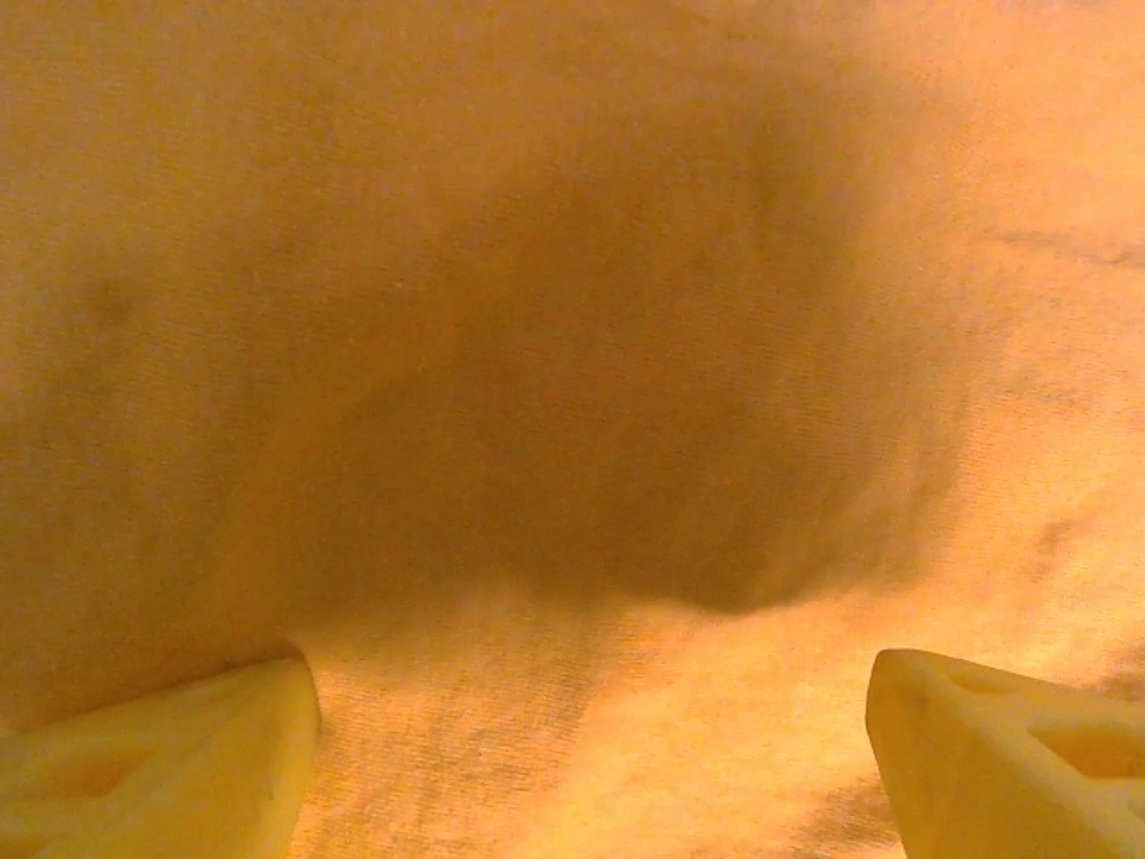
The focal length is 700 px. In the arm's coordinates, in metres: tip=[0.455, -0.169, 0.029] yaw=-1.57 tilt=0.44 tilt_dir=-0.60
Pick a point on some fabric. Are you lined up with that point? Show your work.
Fabric: at (582, 371)
Spot straight below the gripper: (587, 679)
Offset right in the picture ≈ 0.000 m
Offset up in the picture ≈ 0.042 m
Picture right, in the arm's axes = (cos(yaw), sin(yaw)) = (cos(-1.57), sin(-1.57)) = (0.001, -1.000)
Picture up, in the arm's axes = (-sin(yaw), cos(yaw)) = (1.000, 0.001)
Move = offset right × picture right + offset up × picture up = 0.000 × (0.001, -1.000) + 0.042 × (1.000, 0.001) = (0.042, 0.000) m
New position = tip + move = (0.455, -0.169) + (0.042, 0.000) = (0.497, -0.169) m
Length of the move = √(0.042² + 0.000²) = 0.042 m
Lined up (within 0.02 m)? 0.042 ≥ 0.02, so no
